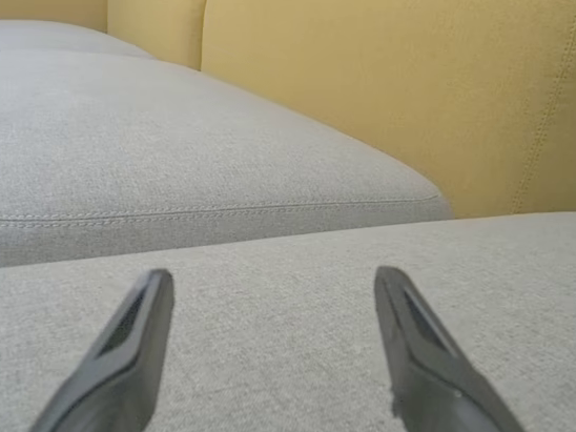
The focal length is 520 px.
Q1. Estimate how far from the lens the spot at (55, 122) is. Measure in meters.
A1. Looks like 0.564 meters.

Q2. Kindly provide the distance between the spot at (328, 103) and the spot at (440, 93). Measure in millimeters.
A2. I'd say 260 millimeters.

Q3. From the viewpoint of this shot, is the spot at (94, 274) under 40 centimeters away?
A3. yes

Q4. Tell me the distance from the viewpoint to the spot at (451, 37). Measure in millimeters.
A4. The camera is 701 millimeters from the spot at (451, 37).

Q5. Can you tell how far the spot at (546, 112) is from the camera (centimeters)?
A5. Estimated at 61.4 centimeters.

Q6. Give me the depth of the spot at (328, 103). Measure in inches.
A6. 36.9 inches or so.

